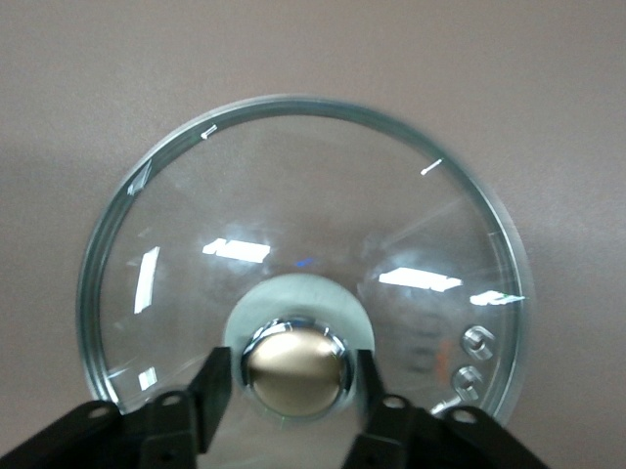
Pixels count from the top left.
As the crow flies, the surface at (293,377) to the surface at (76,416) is 6.7 centimeters.
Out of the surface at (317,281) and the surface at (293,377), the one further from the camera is the surface at (317,281).
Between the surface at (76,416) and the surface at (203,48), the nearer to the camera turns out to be the surface at (76,416).
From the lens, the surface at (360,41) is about 19.9 centimeters away.
